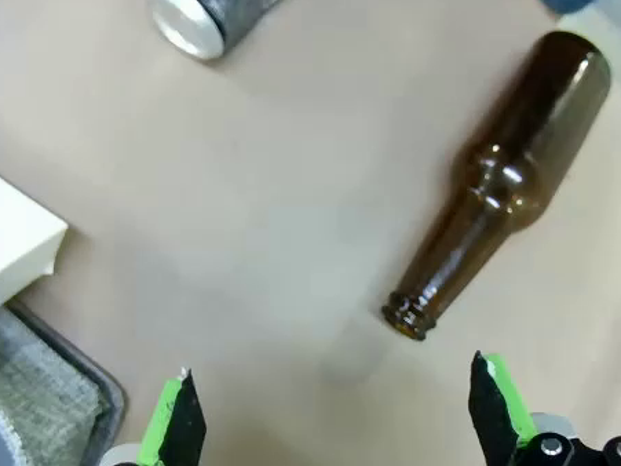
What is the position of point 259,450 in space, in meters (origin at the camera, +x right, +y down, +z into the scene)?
(-0.026, 0.110, 0.238)

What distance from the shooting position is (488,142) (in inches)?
9.25

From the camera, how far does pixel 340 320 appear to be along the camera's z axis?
0.831 ft

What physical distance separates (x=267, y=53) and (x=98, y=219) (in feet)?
0.427

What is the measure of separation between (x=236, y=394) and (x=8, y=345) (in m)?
0.113

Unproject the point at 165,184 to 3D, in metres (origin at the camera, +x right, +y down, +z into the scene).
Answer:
(-0.075, -0.026, 0.254)

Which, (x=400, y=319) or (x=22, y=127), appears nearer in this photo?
(x=400, y=319)

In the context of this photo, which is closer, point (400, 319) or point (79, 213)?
point (400, 319)

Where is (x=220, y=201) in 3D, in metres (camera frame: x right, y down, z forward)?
(-0.046, -0.016, 0.256)

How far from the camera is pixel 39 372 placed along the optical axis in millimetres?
188

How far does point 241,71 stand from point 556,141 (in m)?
0.172

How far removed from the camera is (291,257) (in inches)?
10.06

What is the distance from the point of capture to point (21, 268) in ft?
0.636

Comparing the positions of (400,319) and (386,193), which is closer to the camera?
(400,319)

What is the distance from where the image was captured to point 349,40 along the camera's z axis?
27.9cm

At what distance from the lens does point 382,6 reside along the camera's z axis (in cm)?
28.5

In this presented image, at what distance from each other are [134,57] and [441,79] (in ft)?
0.583

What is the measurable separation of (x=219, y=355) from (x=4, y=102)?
0.630 ft

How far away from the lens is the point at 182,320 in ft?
0.801

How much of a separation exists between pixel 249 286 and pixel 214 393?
0.057m

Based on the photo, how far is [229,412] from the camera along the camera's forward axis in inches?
9.43
